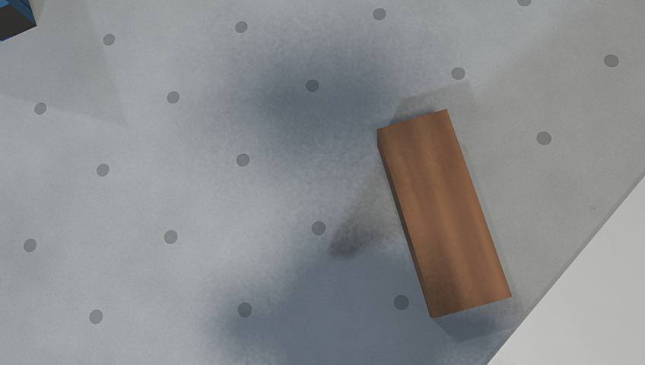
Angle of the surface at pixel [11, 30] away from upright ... 0 deg
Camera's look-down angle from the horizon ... 76 deg
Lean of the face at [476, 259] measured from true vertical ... 90 deg
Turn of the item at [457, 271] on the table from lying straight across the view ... 75 deg
